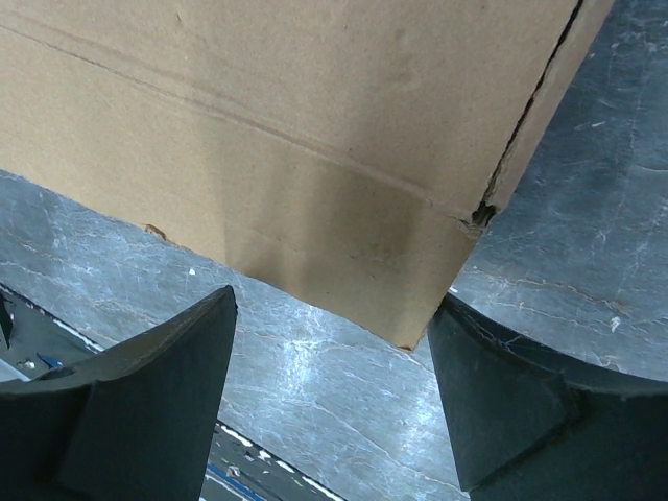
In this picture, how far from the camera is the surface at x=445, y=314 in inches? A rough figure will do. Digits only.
5
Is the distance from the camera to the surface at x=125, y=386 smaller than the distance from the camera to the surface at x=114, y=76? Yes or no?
yes
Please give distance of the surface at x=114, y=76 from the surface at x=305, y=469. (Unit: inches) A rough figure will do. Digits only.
10
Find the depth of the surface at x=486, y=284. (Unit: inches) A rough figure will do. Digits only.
6
